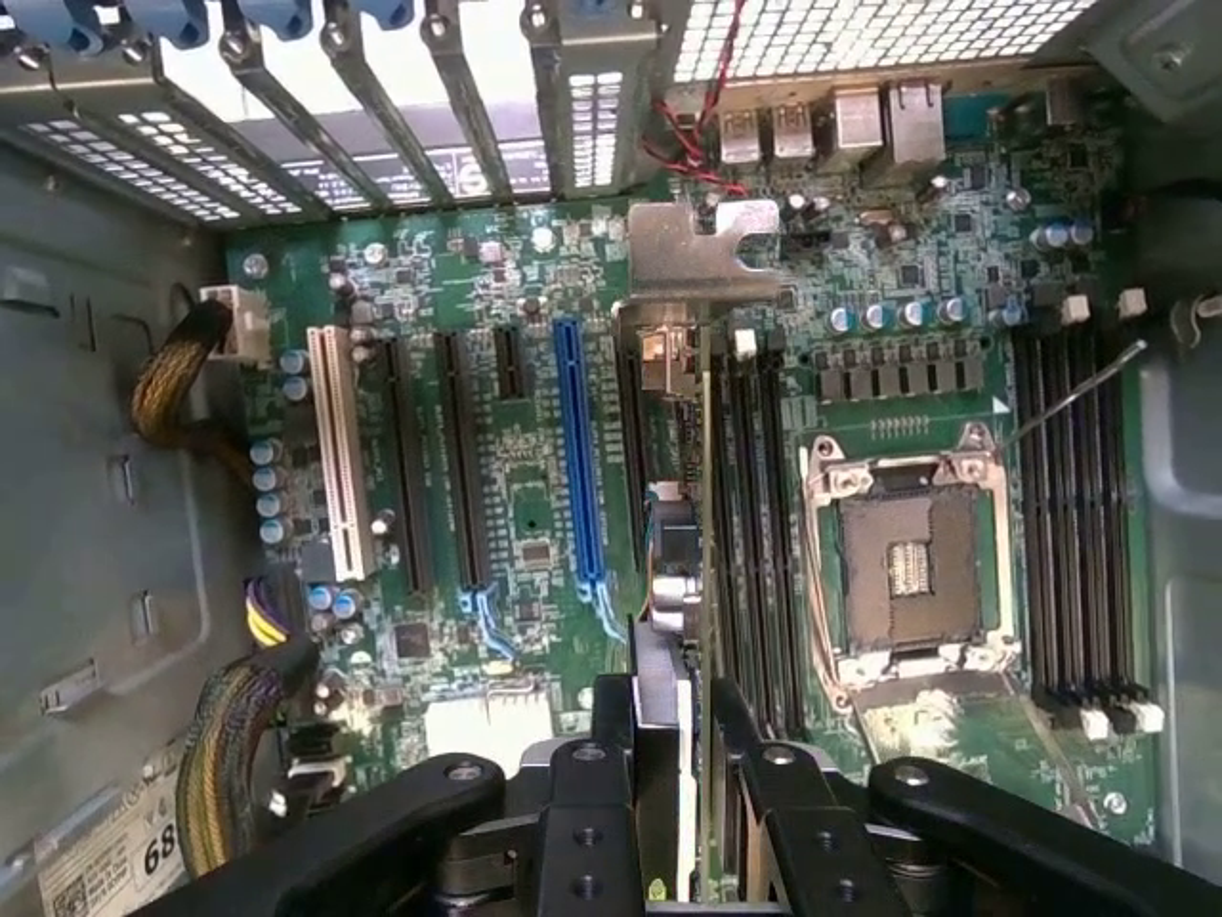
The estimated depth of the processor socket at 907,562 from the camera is 10.7 inches.
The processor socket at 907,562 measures 3.0 inches across.
